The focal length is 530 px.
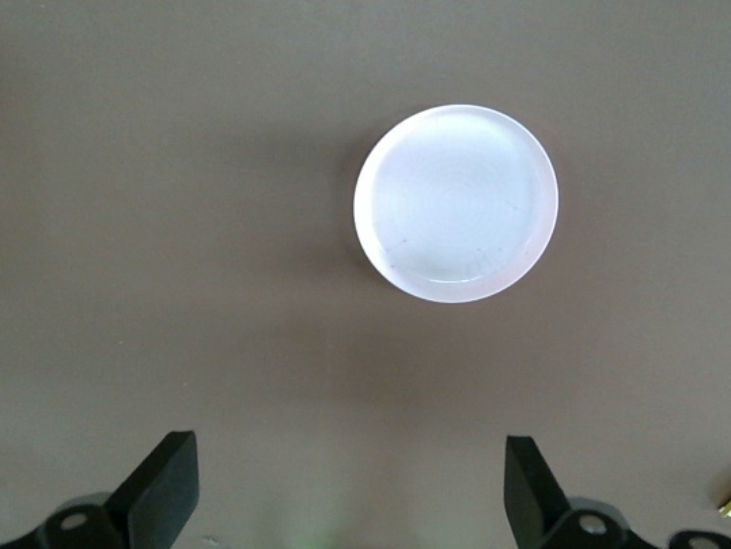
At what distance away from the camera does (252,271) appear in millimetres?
521

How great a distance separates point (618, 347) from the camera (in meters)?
0.537

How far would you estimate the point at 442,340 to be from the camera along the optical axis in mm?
542

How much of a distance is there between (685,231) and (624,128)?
0.122 m

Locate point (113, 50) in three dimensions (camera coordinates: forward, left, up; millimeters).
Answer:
(449, 215, 191)

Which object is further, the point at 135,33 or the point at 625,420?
the point at 625,420

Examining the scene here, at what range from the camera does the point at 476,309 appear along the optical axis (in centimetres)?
52.7

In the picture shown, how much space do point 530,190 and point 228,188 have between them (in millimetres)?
278

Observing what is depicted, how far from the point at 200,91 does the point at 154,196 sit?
108mm

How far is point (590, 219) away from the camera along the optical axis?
1.594ft

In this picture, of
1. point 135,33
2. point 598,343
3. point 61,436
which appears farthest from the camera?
point 61,436

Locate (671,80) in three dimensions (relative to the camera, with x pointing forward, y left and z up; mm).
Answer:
(435, -266, 168)

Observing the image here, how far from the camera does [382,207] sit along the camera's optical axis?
48.5 centimetres

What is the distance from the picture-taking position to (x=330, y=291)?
0.526m

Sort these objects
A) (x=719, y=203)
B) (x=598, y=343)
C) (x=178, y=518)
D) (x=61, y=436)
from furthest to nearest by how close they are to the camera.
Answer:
(x=61, y=436)
(x=598, y=343)
(x=719, y=203)
(x=178, y=518)

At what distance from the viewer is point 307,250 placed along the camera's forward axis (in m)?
0.511

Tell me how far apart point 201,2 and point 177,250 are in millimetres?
224

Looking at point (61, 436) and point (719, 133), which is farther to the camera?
point (61, 436)

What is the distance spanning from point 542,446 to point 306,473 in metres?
0.272

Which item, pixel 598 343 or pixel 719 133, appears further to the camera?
pixel 598 343

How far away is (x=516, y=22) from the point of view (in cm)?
42.5

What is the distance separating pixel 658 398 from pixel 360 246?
36.5cm

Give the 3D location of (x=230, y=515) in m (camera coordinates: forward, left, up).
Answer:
(0.647, 0.162, -0.290)
